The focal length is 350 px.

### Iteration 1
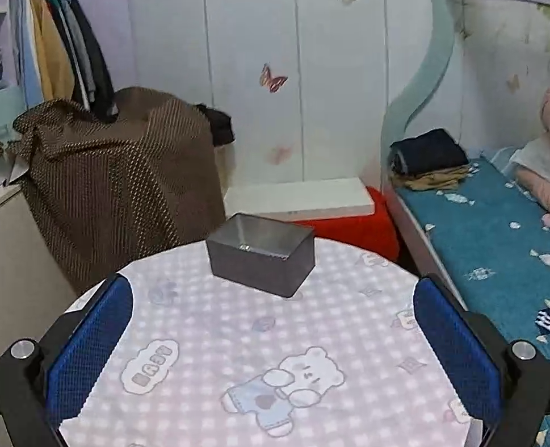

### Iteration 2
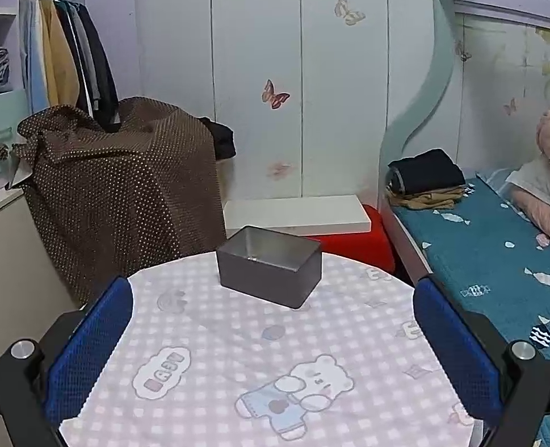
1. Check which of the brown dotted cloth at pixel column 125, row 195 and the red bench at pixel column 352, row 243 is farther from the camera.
the red bench
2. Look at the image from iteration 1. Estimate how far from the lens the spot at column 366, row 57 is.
roughly 1377 mm
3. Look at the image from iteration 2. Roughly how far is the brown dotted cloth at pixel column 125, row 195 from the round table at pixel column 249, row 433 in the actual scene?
roughly 725 mm
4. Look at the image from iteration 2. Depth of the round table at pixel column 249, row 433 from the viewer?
roughly 322 mm
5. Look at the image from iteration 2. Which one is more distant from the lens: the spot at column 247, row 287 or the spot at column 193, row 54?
the spot at column 193, row 54
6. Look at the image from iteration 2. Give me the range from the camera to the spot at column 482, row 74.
roughly 1387 mm
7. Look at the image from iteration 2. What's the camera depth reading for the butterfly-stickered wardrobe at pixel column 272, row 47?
roughly 1394 mm
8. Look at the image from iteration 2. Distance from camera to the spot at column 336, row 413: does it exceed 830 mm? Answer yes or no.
no
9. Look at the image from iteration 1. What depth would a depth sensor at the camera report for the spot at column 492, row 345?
roughly 71 mm
